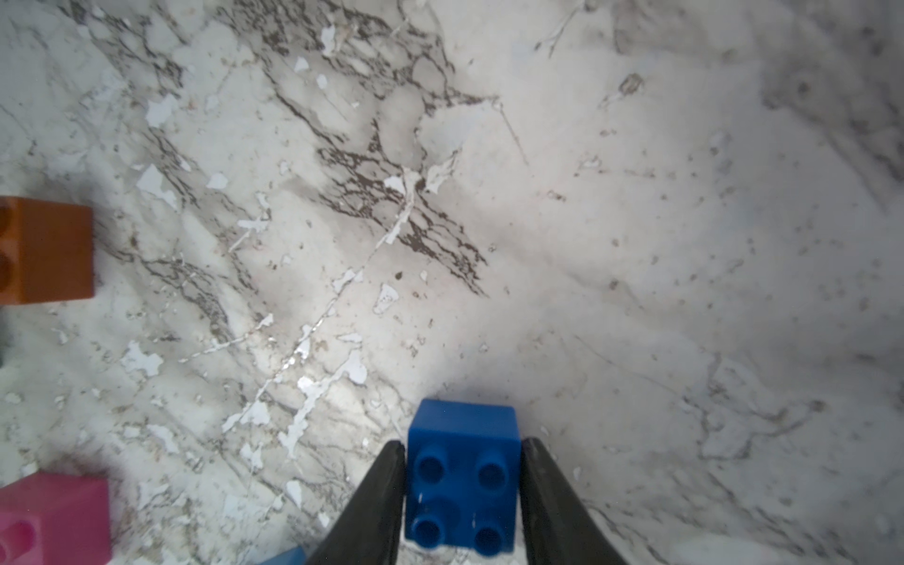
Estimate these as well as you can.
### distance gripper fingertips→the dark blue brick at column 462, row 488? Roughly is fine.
0.01 meters

